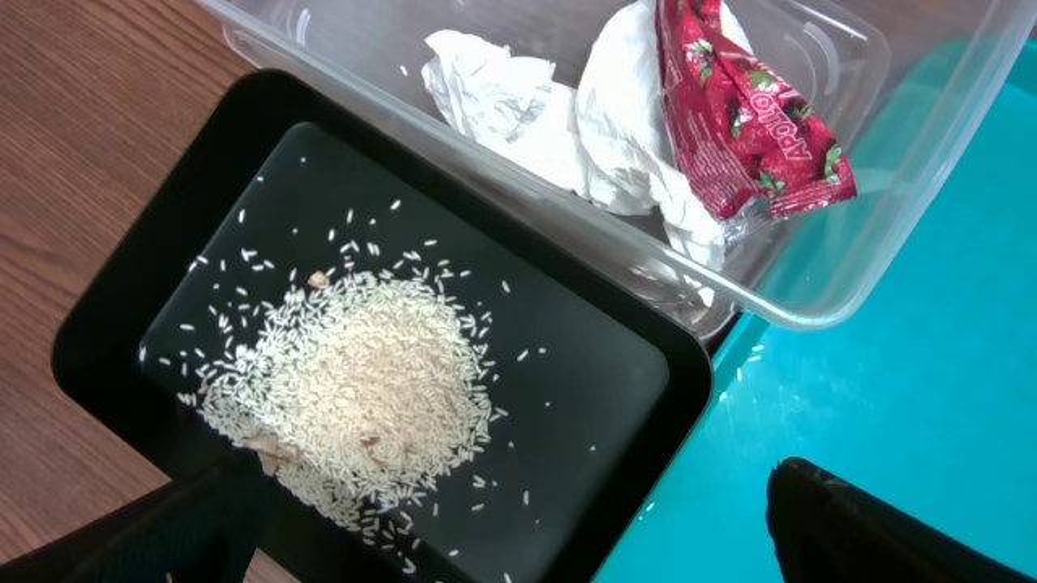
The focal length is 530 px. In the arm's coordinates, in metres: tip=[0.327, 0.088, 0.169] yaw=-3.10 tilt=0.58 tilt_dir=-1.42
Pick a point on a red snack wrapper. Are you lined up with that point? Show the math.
Red snack wrapper: pixel (754, 144)
Going straight down, the gripper lands at: (541, 401)
Gap right in the picture: about 0.087 m
Gap up in the picture: about 0.107 m
Picture right, in the arm's axes = (cos(yaw), sin(yaw)) = (cos(-3.10), sin(-3.10)) = (-0.999, -0.042)
Picture up, in the arm's axes = (-sin(yaw), cos(yaw)) = (0.042, -0.999)
Move = gap right * picture right + gap up * picture up = 0.087 * (-0.999, -0.042) + 0.107 * (0.042, -0.999) = (-0.082, -0.111) m
New position = tip + move = (0.327, 0.088) + (-0.082, -0.111) = (0.245, -0.023) m
Distance to move = sqrt((-0.082)^2 + (-0.111)^2) = 0.138 m
Lined up (within 0.02 m)? 0.138 >= 0.02, so no
